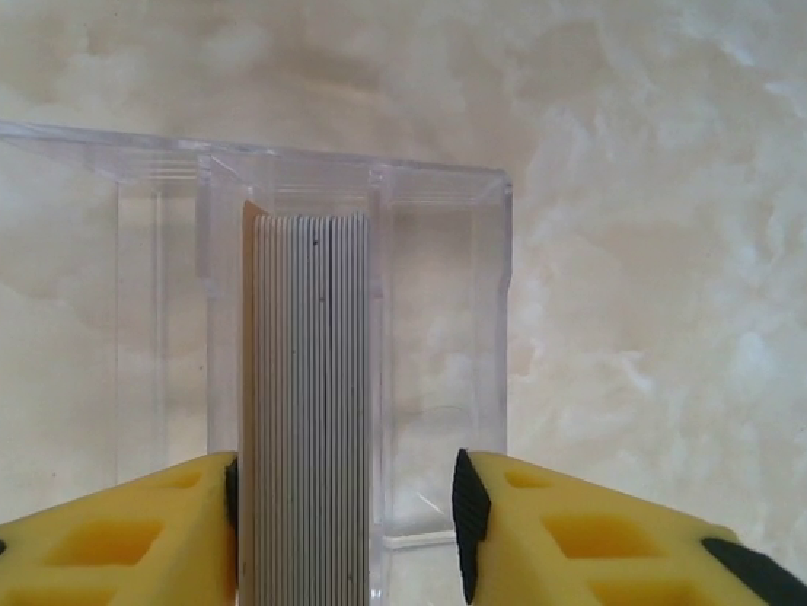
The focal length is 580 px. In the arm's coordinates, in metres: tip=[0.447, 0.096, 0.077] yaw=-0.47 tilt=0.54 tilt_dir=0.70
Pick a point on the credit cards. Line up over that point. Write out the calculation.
Credit cards: at (306, 389)
Spot straight below the gripper: (355, 479)
Gap right in the image ≈ -0.009 m
Gap up in the image ≈ 0.016 m
Image right, in the arm's axes = (cos(yaw), sin(yaw)) = (cos(-0.47), sin(-0.47)) = (0.892, -0.453)
Image up, in the arm's axes = (-sin(yaw), cos(yaw)) = (0.453, 0.892)
Move = gap right * image right + gap up * image up = -0.009 * (0.892, -0.453) + 0.016 * (0.453, 0.892) = (-0.001, 0.018) m
Target = tip + move = (0.447, 0.096) + (-0.001, 0.018) = (0.446, 0.114) m
Length of the move = sqrt((-0.001)^2 + 0.018^2) = 0.018 m
Lined up before the move (within 0.02 m)? 0.018 < 0.02, so yes
